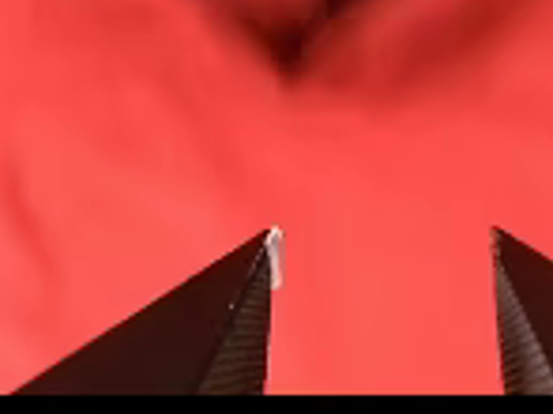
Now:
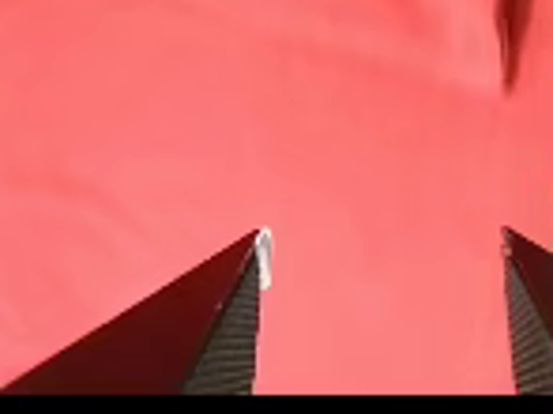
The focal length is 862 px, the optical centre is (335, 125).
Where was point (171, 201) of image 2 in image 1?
out of view
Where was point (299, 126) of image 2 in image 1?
out of view
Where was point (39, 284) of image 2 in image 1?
out of view
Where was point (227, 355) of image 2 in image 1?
on the gripper
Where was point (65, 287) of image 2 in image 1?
out of view
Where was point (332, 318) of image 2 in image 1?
out of view
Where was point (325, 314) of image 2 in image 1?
out of view
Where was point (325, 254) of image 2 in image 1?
out of view
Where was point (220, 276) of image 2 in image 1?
on the gripper
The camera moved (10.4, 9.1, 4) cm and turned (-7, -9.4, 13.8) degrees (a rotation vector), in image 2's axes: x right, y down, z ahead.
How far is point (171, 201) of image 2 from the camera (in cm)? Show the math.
Same point in image 1: out of view, so can't triangulate
Depth by eye ≈ 32.9 cm
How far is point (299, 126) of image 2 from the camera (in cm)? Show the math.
Same point in image 1: out of view, so can't triangulate
Depth by eye ≈ 29.2 cm
